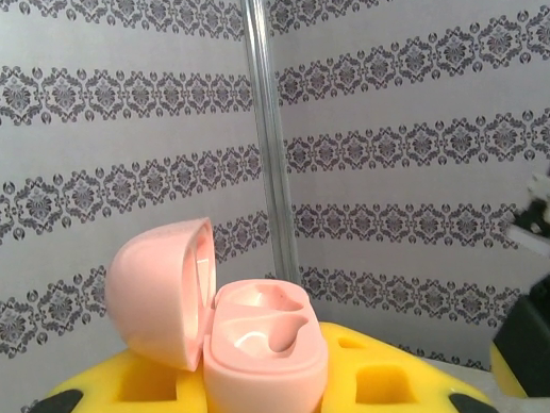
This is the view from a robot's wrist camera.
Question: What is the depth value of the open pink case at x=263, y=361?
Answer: 6.2 centimetres.

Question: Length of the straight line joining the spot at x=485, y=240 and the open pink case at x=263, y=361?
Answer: 68.3 centimetres.

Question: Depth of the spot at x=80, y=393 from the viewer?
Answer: 6.2 centimetres.

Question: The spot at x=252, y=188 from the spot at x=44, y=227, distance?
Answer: 40.8 centimetres.

